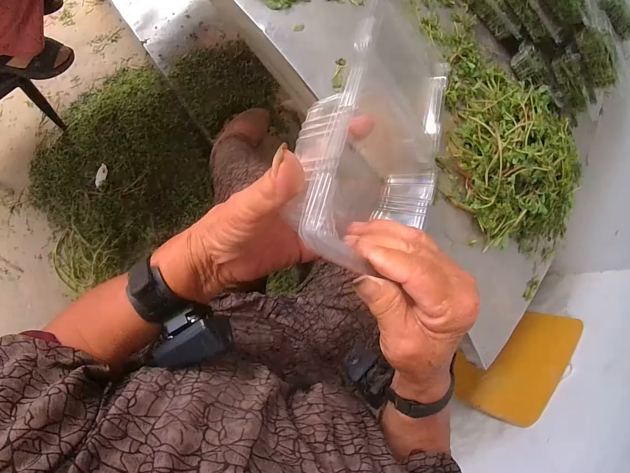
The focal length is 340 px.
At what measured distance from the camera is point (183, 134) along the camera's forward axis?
2.690ft

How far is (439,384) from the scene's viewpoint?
0.23 m

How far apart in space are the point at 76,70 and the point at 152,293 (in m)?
1.08

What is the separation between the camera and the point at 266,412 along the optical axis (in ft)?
0.76

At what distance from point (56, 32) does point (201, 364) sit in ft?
4.18

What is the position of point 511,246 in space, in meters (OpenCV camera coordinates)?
(0.244, 0.019, 0.362)

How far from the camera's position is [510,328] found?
0.36m

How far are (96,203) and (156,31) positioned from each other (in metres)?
0.53

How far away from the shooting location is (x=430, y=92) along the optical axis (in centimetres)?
27.3

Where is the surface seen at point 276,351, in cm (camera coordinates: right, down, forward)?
(-4.2, 13.6, 38.0)

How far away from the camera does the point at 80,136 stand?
789 mm

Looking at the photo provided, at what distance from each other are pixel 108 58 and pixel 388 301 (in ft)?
3.78

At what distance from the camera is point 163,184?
32.75 inches

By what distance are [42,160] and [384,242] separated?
1045 millimetres

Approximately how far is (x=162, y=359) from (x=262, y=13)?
12.79 inches

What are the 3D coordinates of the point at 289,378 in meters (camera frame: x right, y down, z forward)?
(-0.024, 0.159, 0.350)

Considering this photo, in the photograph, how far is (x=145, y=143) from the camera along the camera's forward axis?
0.81m

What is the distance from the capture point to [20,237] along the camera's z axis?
0.73 m
